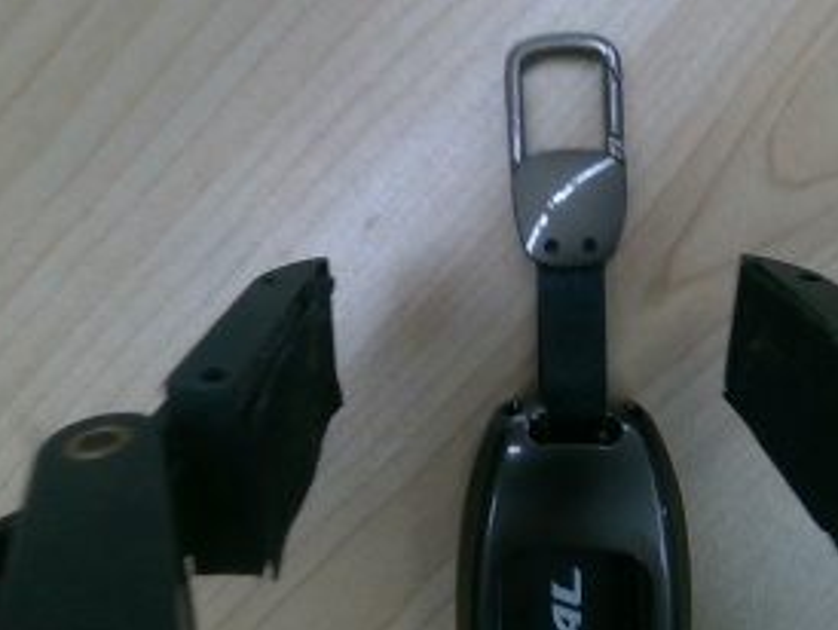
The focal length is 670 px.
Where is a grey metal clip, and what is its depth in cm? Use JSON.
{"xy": [567, 99], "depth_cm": 12.7}
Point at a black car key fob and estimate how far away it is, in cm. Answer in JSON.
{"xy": [573, 533], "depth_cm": 11.1}
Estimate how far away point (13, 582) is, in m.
0.048
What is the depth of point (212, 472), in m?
0.068
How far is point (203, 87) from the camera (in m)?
0.133
